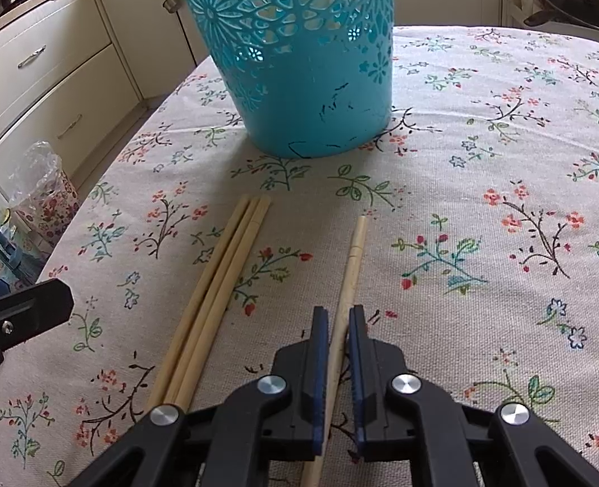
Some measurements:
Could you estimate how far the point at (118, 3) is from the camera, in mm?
1007mm

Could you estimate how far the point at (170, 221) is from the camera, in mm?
198mm

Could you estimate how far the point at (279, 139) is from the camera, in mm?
198mm

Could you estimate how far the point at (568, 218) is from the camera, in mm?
131mm

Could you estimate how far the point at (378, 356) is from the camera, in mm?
91mm

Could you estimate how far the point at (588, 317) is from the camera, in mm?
99mm

